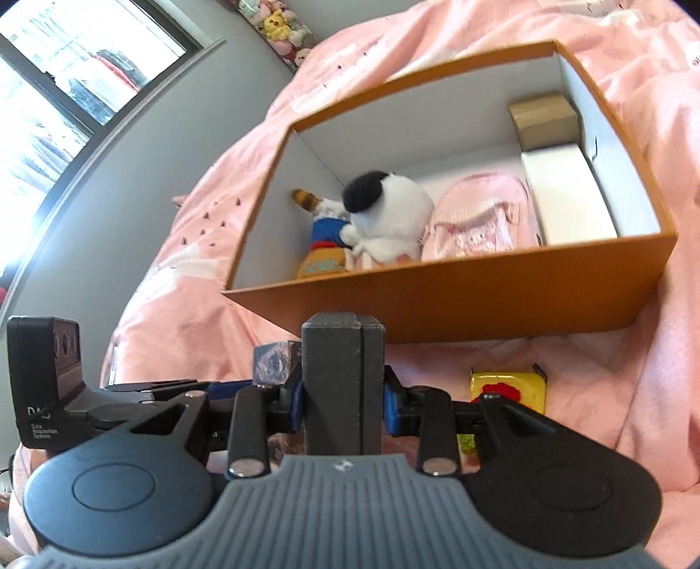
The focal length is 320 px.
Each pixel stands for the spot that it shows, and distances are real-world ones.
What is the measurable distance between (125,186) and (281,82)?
4.010 ft

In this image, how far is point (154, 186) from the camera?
1250 mm

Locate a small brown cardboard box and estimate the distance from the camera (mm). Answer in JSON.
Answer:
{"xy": [543, 116], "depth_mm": 210}

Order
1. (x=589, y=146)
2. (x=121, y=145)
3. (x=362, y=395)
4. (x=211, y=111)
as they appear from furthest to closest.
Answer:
(x=211, y=111) > (x=121, y=145) > (x=589, y=146) > (x=362, y=395)

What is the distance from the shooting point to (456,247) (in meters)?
0.216

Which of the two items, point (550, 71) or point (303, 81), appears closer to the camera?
point (550, 71)

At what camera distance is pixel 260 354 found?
0.235 meters

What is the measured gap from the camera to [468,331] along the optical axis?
0.211 meters

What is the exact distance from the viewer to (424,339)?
0.243 m

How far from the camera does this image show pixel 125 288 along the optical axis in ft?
3.855

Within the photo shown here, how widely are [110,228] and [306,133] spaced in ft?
4.007

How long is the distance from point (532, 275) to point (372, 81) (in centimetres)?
45.0

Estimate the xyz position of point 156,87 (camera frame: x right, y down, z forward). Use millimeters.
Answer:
(-940, -1038, 1196)

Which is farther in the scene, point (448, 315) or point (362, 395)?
point (448, 315)

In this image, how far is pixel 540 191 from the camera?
0.221 meters

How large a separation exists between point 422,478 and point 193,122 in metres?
1.768

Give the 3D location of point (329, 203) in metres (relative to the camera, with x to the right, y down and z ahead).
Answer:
(-0.014, -0.087, 0.306)

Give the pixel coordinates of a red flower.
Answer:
[507,389]

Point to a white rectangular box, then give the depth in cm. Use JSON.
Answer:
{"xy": [568, 197], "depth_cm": 20.4}

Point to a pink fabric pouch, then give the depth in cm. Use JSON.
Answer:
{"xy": [476, 218], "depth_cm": 20.7}

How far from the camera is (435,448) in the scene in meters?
0.064
